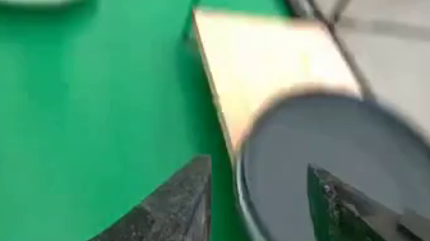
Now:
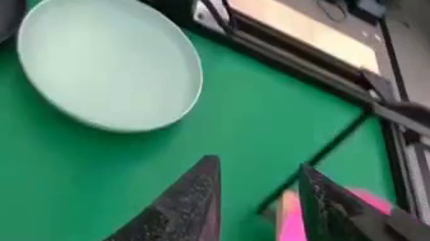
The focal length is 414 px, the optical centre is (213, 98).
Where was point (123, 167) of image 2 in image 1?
[62, 31]
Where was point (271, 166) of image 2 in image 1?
[181, 8]
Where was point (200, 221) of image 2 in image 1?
on the gripper
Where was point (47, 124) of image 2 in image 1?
out of view
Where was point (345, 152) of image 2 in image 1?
out of view
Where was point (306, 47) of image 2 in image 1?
out of view
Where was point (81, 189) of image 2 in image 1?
[35, 50]
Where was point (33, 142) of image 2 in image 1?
out of view
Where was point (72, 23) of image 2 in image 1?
out of view
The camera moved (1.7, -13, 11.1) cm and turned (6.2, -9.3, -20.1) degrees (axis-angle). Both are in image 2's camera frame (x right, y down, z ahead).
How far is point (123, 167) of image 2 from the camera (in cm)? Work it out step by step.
Same point in image 1: (62, 31)
Lens distortion: small
With the camera's turn undone = (62, 31) rotated by (-6.2, 9.3, 20.1) degrees = (157, 44)
Shift in y = 44 − 167 = -123 px
Pixels from centre = 44 − 98 = -54 px
Depth = (focal length × move down − pixels from centre × move ahead) ÷ shift = (414 × (-13) − (-54) × 11.1) ÷ (-123) = (-5382 − (-599.4)) ÷ (-123) = -4782.6 ÷ (-123) = 38.9 cm
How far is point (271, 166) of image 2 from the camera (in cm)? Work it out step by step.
Same point in image 1: (181, 8)
Lens distortion: small
With the camera's turn undone = (181, 8) rotated by (-6.2, 9.3, 20.1) degrees = (272, 59)
Shift in y = 59 − 166 = -107 px
Pixels from centre = 59 − 98 = -39 px
Depth = (focal length × move down − pixels from centre × move ahead) ÷ shift = (414 × (-13) − (-39) × 11.1) ÷ (-107) = (-5382 − (-432.9)) ÷ (-107) = -4949.1 ÷ (-107) = 46.3 cm
